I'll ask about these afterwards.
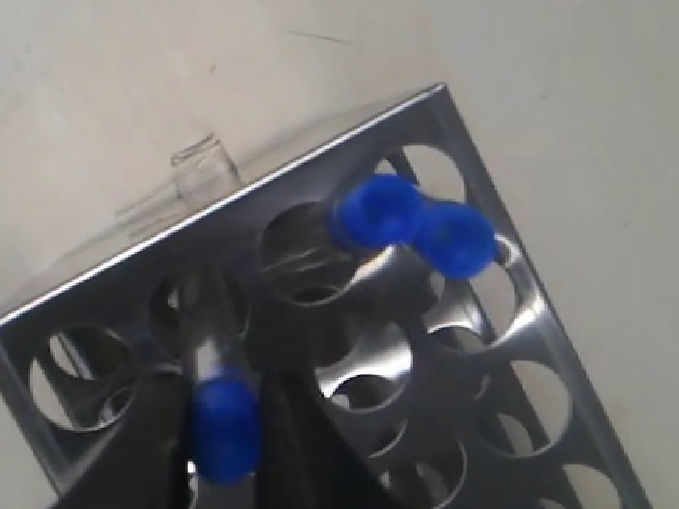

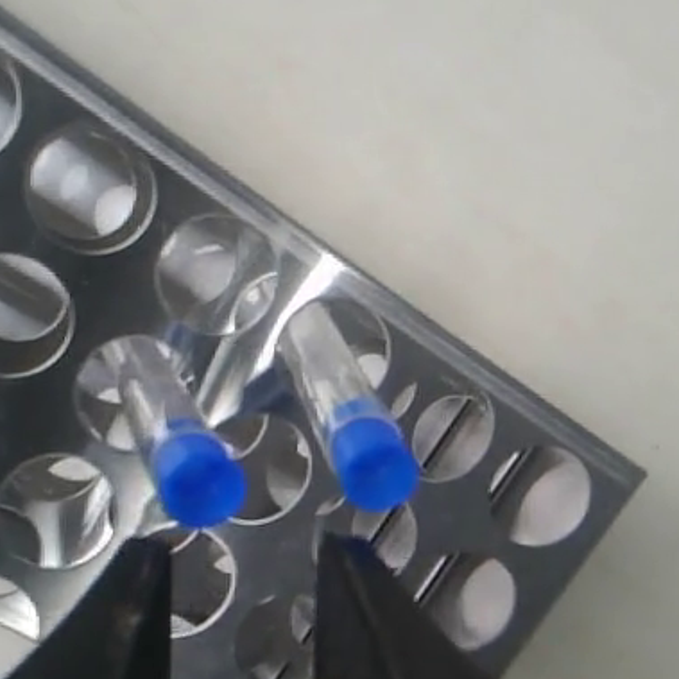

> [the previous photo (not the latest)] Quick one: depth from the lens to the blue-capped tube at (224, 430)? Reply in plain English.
From the lens, the blue-capped tube at (224, 430) is about 113 mm away.
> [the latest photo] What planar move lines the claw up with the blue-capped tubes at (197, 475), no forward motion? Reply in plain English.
The gripper is lined up with the blue-capped tubes at (197, 475) once it moves 7 mm left and 13 mm up.
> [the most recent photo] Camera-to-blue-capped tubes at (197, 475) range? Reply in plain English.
The blue-capped tubes at (197, 475) have a depth from the camera of 125 mm.
